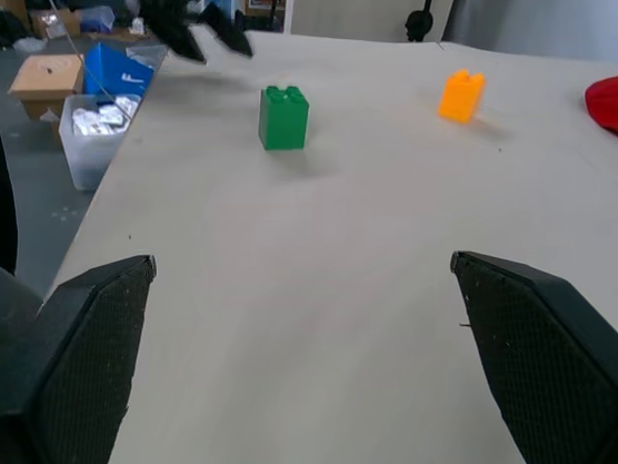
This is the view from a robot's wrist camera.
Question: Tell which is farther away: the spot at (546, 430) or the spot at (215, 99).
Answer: the spot at (215, 99)

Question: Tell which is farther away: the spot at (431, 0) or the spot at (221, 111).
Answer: the spot at (431, 0)

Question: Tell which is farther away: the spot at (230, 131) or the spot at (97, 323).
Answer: the spot at (230, 131)

